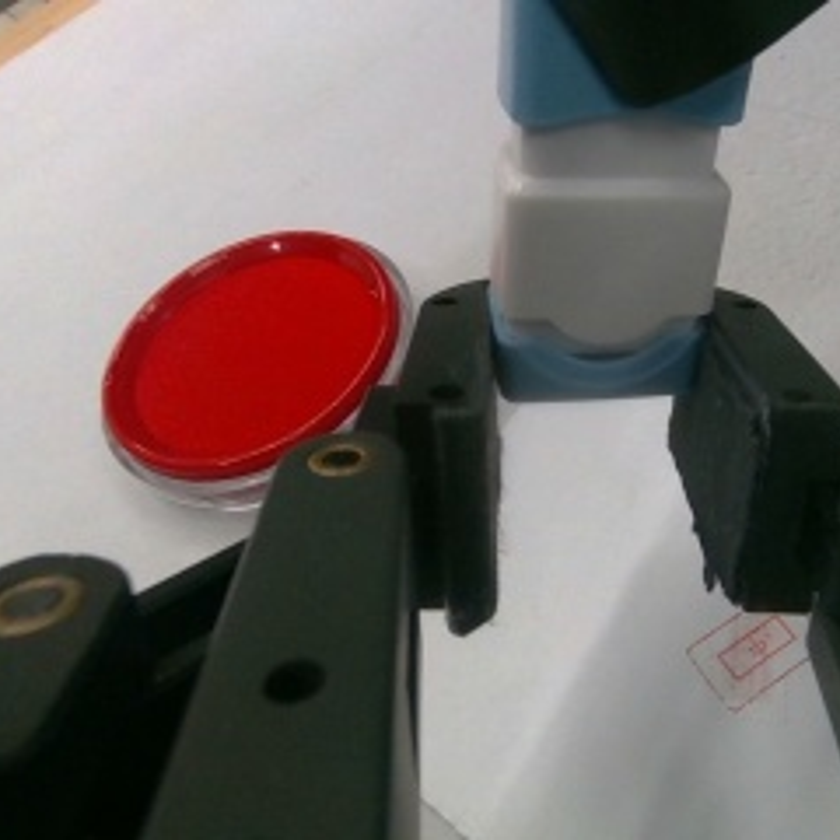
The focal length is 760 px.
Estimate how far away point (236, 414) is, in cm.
17.6
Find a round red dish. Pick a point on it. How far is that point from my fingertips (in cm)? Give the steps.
Where the fingertips would meet: pixel (569, 387), depth ≈ 10.8 cm
Round red dish: pixel (253, 351), depth ≈ 18.7 cm
Forward = object depth - fingertip depth = 18.7 - 10.8 = 7.9 cm
Right of the fingertips ≈ -7.4 cm
Down from the fingertips ≈ -1.2 cm
Total distance = sqrt(forward^2 + right^2 + down^2) = sqrt(7.9^2 + (-7.4)^2 + (-1.2)^2) = 10.9 cm
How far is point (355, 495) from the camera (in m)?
0.071
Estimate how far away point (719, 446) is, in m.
0.094
